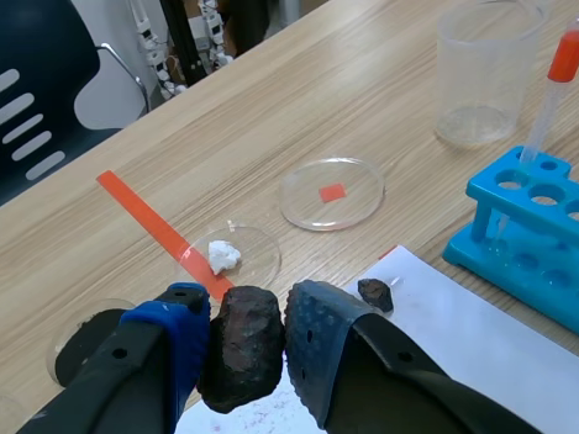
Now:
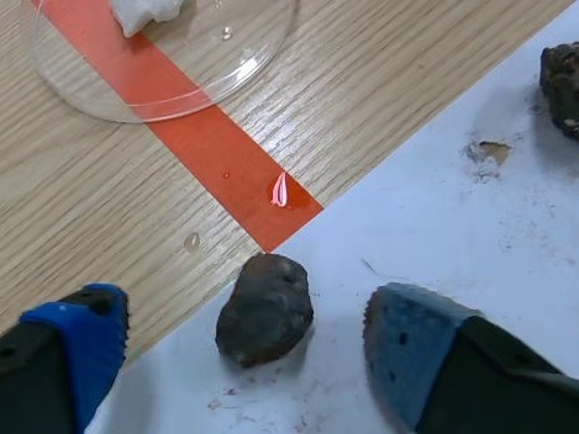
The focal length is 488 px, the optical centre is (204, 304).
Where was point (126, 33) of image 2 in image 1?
[215, 273]
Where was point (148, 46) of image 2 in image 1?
[223, 277]
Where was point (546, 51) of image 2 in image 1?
[359, 281]
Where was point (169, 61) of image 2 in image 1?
[231, 283]
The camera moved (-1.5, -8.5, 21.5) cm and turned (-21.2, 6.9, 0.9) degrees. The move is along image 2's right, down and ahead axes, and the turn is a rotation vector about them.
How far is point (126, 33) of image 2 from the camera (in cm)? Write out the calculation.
Match in image 1: (215, 273)
Lens distortion: small
Without the rotation = (215, 273) rotated by (21.2, -6.9, -0.9) degrees = (151, 78)
Shift in y = 78 − 33 = 45 px
Pixels from centre = 78 − 304 = -226 px
Depth = (focal length × move down − pixels from centre × move ahead) ÷ shift = (488 × (-8.5) − (-226) × 21.5) ÷ 45 = (-4148 − (-4859)) ÷ 45 = 711 ÷ 45 = 15.8 cm
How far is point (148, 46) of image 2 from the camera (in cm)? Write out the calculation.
Match in image 1: (223, 277)
Lens distortion: small
Without the rotation = (223, 277) rotated by (21.2, -6.9, -0.9) degrees = (160, 83)
Shift in y = 83 − 46 = 37 px
Pixels from centre = 83 − 304 = -221 px
Depth = (focal length × move down − pixels from centre × move ahead) ÷ shift = (488 × (-8.5) − (-221) × 21.5) ÷ 37 = (-4148 − (-4751.5)) ÷ 37 = 603.5 ÷ 37 = 16.3 cm
